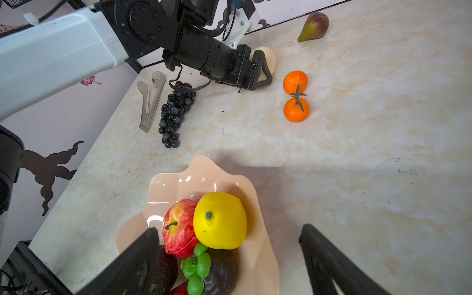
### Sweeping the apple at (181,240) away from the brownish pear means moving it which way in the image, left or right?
Left.

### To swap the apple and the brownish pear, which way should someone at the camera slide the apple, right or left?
Right.

